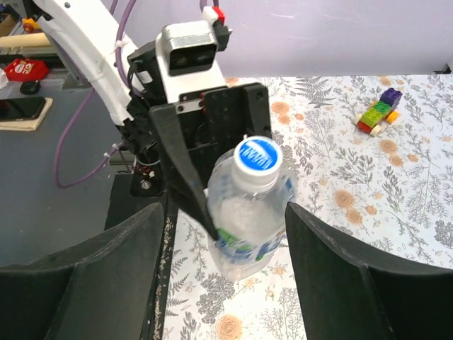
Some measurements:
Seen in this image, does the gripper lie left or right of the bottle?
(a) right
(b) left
(b) left
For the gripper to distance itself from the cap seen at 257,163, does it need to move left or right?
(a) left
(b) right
(a) left
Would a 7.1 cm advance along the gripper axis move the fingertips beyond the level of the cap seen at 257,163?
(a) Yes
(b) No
(a) Yes
